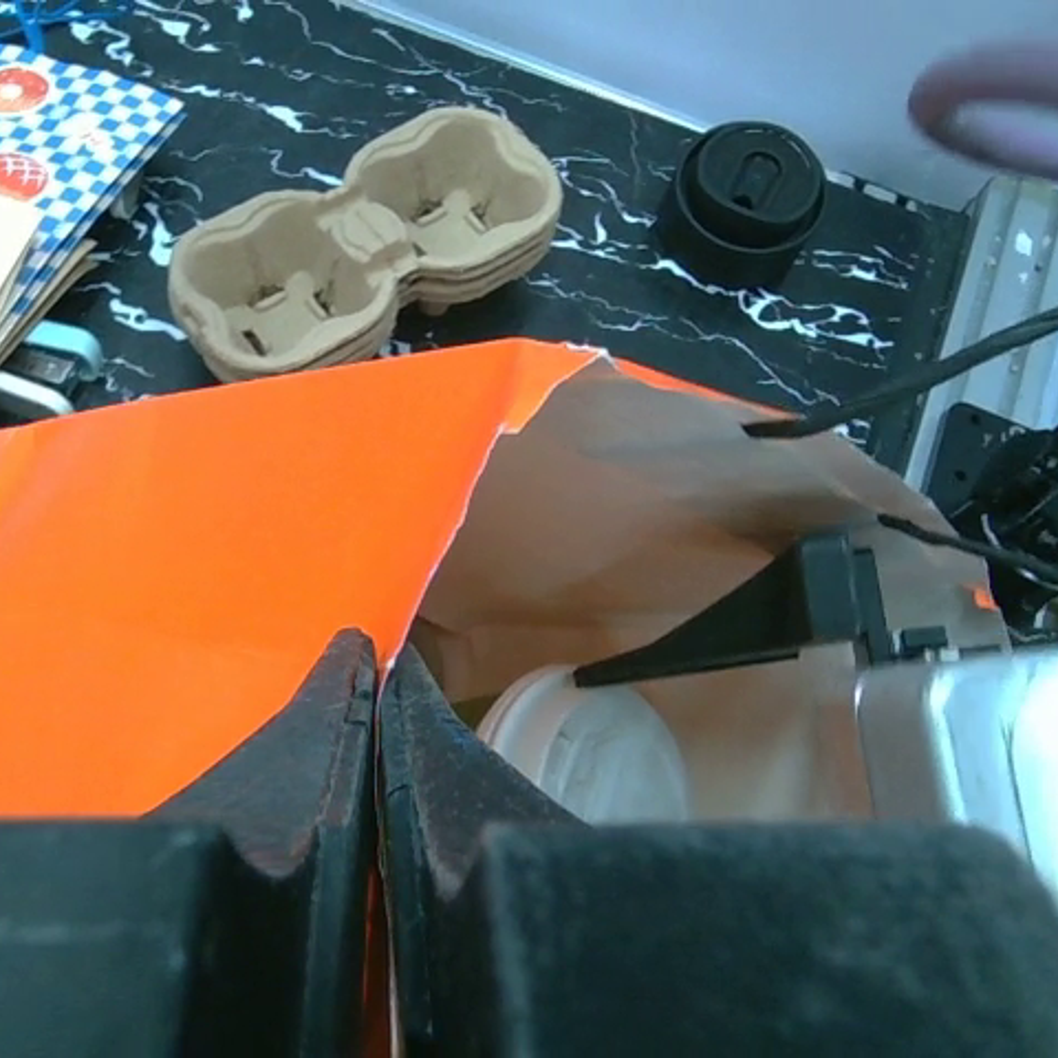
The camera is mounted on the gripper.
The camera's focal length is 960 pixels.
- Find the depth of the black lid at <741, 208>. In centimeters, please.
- 53 cm
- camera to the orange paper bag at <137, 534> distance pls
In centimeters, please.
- 21 cm
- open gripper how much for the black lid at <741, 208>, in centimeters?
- 8 cm
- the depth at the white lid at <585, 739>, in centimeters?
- 29 cm
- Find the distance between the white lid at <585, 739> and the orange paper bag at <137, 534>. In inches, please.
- 6 in
